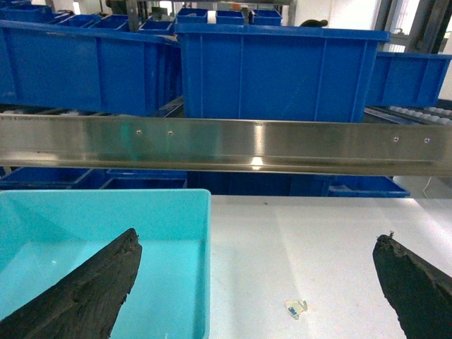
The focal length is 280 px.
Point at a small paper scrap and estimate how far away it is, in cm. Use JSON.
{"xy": [296, 308], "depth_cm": 37.7}
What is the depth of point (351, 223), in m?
0.550
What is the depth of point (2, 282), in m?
0.398
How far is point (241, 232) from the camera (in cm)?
50.8
